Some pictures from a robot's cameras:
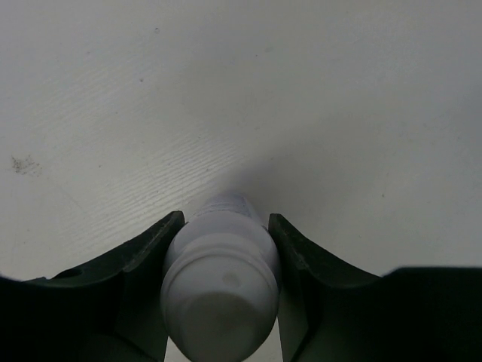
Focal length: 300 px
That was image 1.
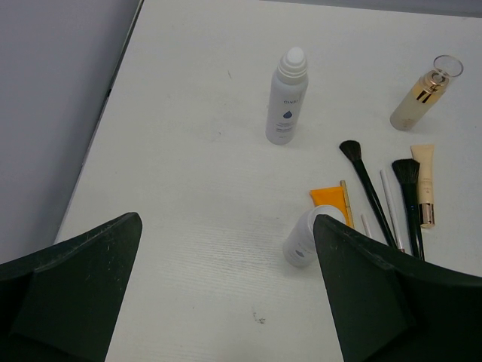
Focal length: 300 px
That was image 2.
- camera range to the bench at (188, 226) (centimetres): 39.4
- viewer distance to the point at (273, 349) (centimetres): 33.7
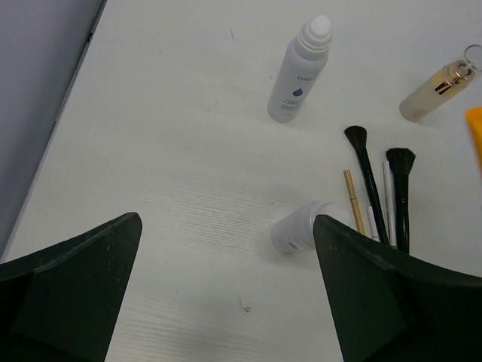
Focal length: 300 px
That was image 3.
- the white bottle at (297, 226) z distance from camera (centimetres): 25.6
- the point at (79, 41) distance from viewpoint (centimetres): 43.0
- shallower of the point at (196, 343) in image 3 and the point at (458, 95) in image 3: point at (196, 343) in image 3
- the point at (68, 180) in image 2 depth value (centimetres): 45.2
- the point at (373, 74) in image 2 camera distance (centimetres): 48.6
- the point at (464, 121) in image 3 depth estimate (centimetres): 42.9
